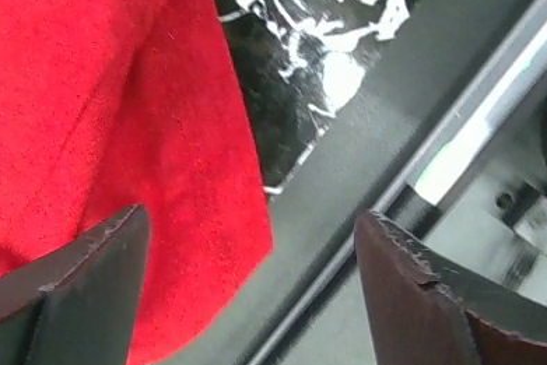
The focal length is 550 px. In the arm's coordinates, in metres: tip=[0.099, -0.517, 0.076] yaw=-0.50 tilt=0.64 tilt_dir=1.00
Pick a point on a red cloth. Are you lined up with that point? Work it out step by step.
Red cloth: pixel (21, 77)
Spot straight below the gripper: (245, 176)
Error right in the picture ≈ -0.076 m
Error up in the picture ≈ 0.036 m
Picture right, in the arm's axes = (cos(yaw), sin(yaw)) = (cos(-0.50), sin(-0.50)) = (0.878, -0.479)
Picture up, in the arm's axes = (-sin(yaw), cos(yaw)) = (0.479, 0.878)
Move = error right · picture right + error up · picture up = -0.076 · (0.878, -0.479) + 0.036 · (0.479, 0.878) = (-0.049, 0.068) m
New position = tip + move = (0.099, -0.517) + (-0.049, 0.068) = (0.050, -0.449) m
Length of the move = √((-0.049)² + 0.068²) = 0.084 m
Lined up (within 0.02 m)? 0.084 ≥ 0.02, so no
